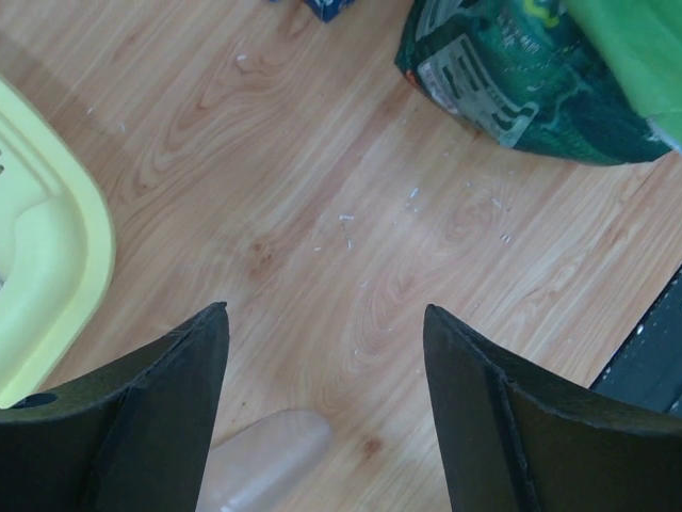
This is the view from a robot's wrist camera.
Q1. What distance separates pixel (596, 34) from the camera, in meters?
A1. 0.198 m

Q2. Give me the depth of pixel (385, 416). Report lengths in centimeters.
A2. 35.8 cm

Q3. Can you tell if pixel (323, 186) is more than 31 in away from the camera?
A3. no

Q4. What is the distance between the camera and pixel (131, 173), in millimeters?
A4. 330 mm

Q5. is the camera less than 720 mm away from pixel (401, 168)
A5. yes

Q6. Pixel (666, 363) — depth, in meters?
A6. 0.380 m

